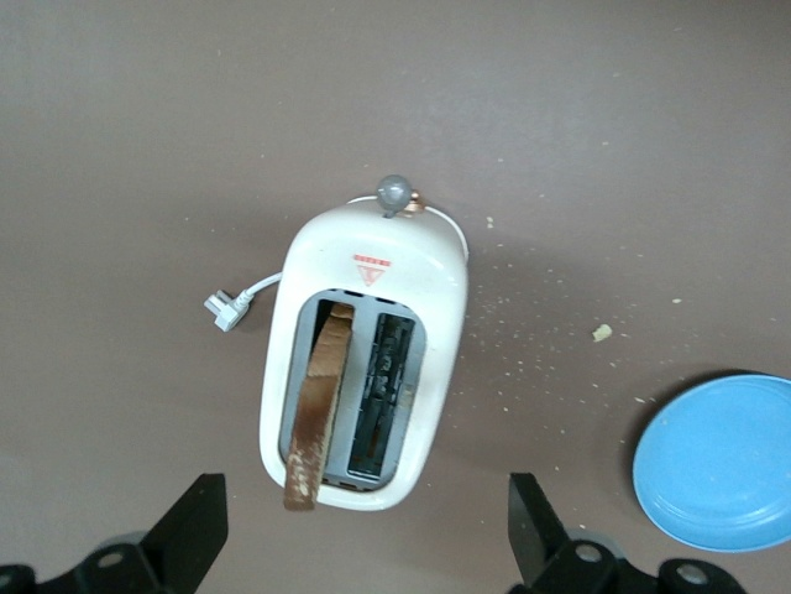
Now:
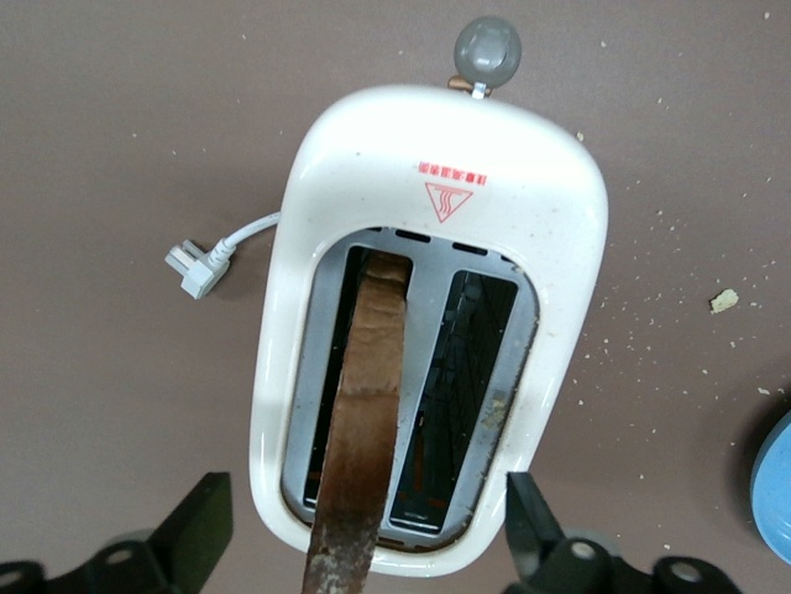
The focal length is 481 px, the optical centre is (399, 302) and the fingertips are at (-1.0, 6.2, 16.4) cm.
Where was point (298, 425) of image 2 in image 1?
[288, 406]
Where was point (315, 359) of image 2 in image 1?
[299, 365]
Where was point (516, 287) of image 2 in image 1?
[413, 322]
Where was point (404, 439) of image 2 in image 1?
[354, 417]
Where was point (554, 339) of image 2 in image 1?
[435, 352]
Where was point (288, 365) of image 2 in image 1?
[284, 369]
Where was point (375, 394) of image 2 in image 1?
[324, 377]
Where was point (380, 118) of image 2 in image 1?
[333, 230]
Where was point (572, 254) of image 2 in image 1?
[442, 303]
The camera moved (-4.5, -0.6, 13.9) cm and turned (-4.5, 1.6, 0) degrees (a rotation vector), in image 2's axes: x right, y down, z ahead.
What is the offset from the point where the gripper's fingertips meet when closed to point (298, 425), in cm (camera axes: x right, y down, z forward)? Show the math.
Match in image 1: (288, 406)
Lens distortion: small
Without the rotation = (288, 406) rotated by (4.5, -1.6, 0) degrees = (275, 368)
Disparity in y = 368 - 425 = -57 px
Pixels from centre = 368 - 302 = 66 px
Depth = (focal length × move down - pixels from centre × move ahead) / disparity = (481 × (-0.6) - 66 × 13.9) / (-57) = (-288.6 - 917.4) / (-57) = -1206 / (-57) = 21.2 cm
Right of the camera = (x - centre x) × depth / focal length = (298 - 399) × 21.2 / 481 = -4.5 cm
Down from the camera = (y - centre y) × depth / focal length = (425 - 302) × 21.2 / 481 = 5.4 cm
From the fingertips = (right, down, depth) - fingertips = (-4.5, 5.4, 21.2) - (-1.0, 6.2, 16.4) = (-3.5, -0.8, 4.8) cm
Is that point where the fingertips would close? no
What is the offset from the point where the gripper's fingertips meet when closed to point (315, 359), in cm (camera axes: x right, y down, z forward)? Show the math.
Match in image 1: (299, 365)
Lens distortion: small
Without the rotation = (299, 365) rotated by (4.5, -1.6, 0) degrees = (286, 327)
Disparity in y = 327 - 359 = -32 px
Pixels from centre = 327 - 302 = 25 px
Depth = (focal length × move down - pixels from centre × move ahead) / disparity = (481 × (-0.6) - 25 × 13.9) / (-32) = (-288.6 - 347.5) / (-32) = -636.1 / (-32) = 19.9 cm
Right of the camera = (x - centre x) × depth / focal length = (315 - 399) × 19.9 / 481 = -3.5 cm
Down from the camera = (y - centre y) × depth / focal length = (359 - 302) × 19.9 / 481 = 2.4 cm
From the fingertips = (right, down, depth) - fingertips = (-3.5, 2.4, 19.9) - (-1.0, 6.2, 16.4) = (-2.5, -3.8, 3.5) cm
Is that point where the fingertips would close? no
